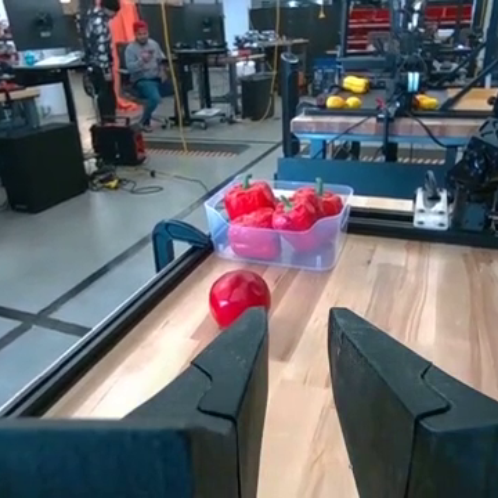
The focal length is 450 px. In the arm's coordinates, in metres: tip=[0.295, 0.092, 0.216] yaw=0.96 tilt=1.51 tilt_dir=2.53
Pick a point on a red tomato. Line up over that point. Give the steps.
Red tomato: pixel (238, 291)
Going straight down, the gripper lands: below the image
Offset right in the image ≈ -0.044 m
Offset up in the image ≈ 0.327 m
Image right, in the arm's axes = (cos(yaw), sin(yaw)) = (cos(0.96), sin(0.96)) = (0.574, 0.819)
Image up, in the arm's axes = (-sin(yaw), cos(yaw)) = (-0.819, 0.574)
Move = offset right × image right + offset up × image up = -0.044 × (0.574, 0.819) + 0.327 × (-0.819, 0.574) = (-0.293, 0.152) m
Goal = tip + move = (0.295, 0.092) + (-0.293, 0.152) = (0.002, 0.244) m
Length of the move = √((-0.293)² + 0.152²) = 0.330 m
Lined up to begin with (within 0.02 m)? 0.330 ≥ 0.02, so no
